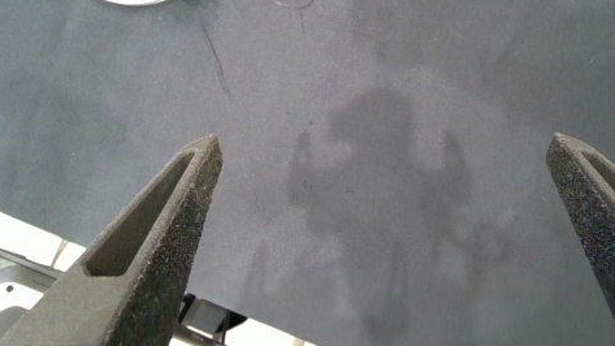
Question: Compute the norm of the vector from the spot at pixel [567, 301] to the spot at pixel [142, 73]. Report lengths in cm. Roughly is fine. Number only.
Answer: 36

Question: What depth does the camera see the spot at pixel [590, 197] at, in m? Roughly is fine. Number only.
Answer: 0.10

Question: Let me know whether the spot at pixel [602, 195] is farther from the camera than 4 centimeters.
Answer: Yes.

